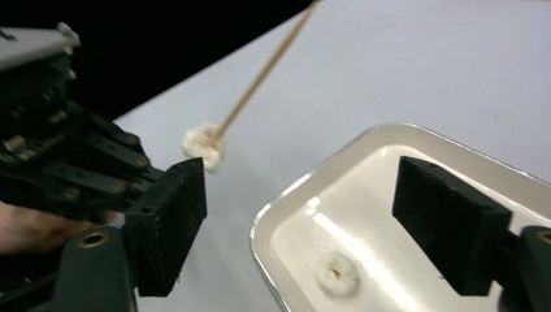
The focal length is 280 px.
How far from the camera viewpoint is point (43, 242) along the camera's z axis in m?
0.195

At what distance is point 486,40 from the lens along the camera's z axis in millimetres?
277

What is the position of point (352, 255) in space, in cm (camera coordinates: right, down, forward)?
(4.8, 6.2, 17.4)

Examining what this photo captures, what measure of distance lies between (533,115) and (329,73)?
7.55 inches

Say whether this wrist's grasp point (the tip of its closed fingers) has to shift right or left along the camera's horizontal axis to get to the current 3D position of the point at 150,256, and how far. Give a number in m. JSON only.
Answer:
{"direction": "left", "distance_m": 0.039}

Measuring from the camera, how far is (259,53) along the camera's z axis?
0.434 meters

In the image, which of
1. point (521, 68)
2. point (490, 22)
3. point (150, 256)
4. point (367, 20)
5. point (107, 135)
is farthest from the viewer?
point (367, 20)

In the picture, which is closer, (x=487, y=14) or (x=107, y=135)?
(x=107, y=135)

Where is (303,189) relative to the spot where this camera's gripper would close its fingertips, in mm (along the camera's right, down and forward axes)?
(12, 18, 97)

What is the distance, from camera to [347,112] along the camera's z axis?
0.898ft

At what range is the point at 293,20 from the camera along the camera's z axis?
48.6 cm

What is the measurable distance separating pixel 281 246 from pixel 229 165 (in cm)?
11.0

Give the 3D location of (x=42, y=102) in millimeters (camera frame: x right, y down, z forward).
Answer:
(-128, -29, 154)

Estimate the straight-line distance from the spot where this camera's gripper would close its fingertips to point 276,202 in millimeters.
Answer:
95

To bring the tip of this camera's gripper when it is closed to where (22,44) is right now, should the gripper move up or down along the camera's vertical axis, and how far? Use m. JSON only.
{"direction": "up", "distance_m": 0.061}

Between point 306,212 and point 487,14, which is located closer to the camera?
point 306,212

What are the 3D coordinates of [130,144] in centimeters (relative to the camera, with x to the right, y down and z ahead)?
(-9.5, -0.7, 18.5)

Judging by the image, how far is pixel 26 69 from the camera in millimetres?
143

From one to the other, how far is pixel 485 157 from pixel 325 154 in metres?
0.113

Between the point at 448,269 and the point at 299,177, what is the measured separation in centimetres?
16.4

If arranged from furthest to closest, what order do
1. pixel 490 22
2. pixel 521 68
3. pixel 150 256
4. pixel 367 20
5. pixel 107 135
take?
pixel 367 20
pixel 490 22
pixel 521 68
pixel 107 135
pixel 150 256

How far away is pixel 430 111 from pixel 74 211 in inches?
10.43

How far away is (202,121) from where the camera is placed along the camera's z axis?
35.5 cm

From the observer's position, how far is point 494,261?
67mm

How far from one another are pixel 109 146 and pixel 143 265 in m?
0.137

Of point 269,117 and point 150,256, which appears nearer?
point 150,256

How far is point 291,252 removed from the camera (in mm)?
190
